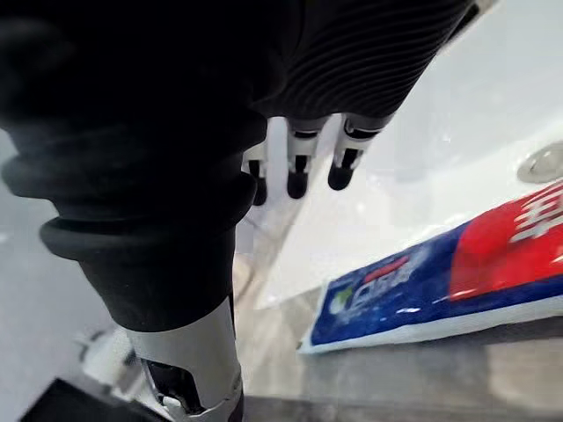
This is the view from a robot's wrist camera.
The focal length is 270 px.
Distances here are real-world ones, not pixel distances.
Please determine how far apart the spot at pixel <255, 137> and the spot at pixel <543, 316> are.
13.7 centimeters
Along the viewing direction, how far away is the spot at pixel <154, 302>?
6.4 centimeters
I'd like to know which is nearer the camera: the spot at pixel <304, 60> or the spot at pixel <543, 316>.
the spot at pixel <304, 60>
